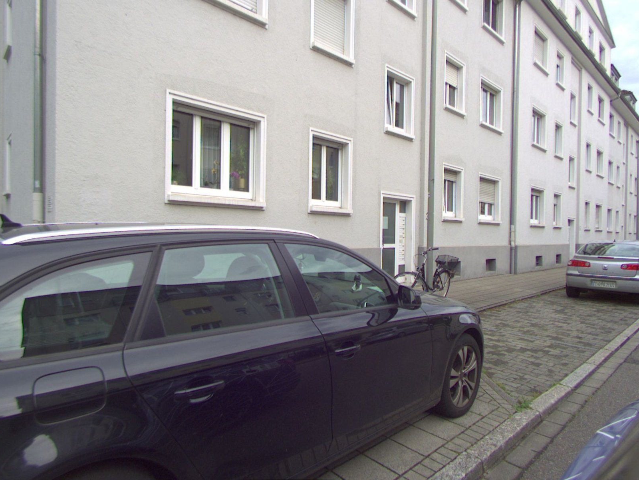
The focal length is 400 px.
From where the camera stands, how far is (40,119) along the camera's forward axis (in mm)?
4970

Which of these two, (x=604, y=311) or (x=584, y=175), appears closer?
(x=604, y=311)

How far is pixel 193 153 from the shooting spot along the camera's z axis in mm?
6226

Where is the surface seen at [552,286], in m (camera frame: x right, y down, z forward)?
(6.56, 1.25, 11.75)

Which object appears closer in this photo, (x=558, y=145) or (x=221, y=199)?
(x=221, y=199)

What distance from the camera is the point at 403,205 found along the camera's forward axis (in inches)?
428

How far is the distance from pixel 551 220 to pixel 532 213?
2.35 m

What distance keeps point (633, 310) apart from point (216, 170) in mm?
8907

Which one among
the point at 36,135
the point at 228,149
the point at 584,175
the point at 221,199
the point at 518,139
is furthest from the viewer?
the point at 584,175

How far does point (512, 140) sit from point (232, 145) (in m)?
11.9

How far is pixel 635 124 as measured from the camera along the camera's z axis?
33.0m

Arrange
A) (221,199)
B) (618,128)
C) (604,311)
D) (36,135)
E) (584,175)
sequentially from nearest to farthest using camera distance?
(36,135) < (221,199) < (604,311) < (584,175) < (618,128)

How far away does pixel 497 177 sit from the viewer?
46.6 feet

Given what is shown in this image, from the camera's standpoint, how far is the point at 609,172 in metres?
25.7

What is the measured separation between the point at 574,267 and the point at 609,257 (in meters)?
0.71

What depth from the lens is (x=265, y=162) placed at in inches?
274

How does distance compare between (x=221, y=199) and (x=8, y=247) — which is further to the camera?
(x=221, y=199)

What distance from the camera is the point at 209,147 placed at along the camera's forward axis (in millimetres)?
6813

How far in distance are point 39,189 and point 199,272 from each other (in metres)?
3.74

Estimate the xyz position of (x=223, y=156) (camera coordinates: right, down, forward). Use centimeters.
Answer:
(-163, -136, 661)

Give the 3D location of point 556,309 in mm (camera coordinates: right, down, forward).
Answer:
(4828, 1359, 8527)

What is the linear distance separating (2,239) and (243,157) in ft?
19.3

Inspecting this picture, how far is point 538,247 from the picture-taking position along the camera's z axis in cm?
1652
